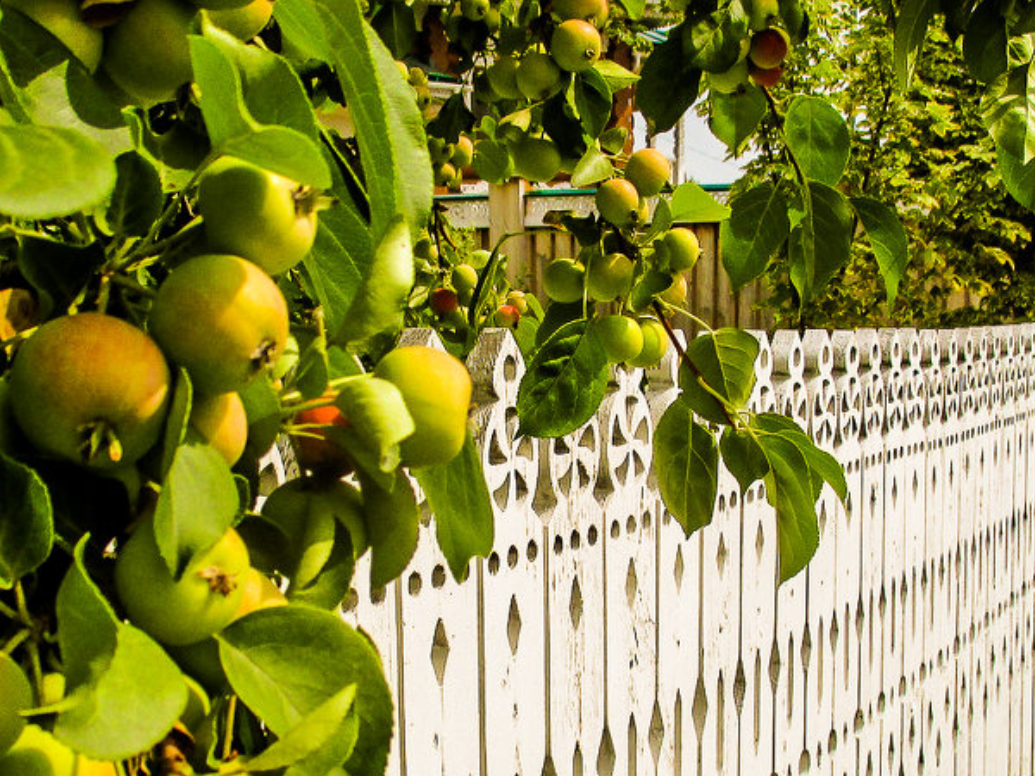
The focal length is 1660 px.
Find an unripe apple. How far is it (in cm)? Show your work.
Pixel: (90, 390)
Endpoints: (12, 362), (163, 416)
Size in the image = √((163 - 12)² + (416 - 362)²) = 160 px
True size ≈ 4.4 cm
Distance = focal length × true size / size in the image = 1660 × 4.4 / 160 = 45.7 cm
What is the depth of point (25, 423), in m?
0.47
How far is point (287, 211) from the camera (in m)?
0.49
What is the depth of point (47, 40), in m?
0.51
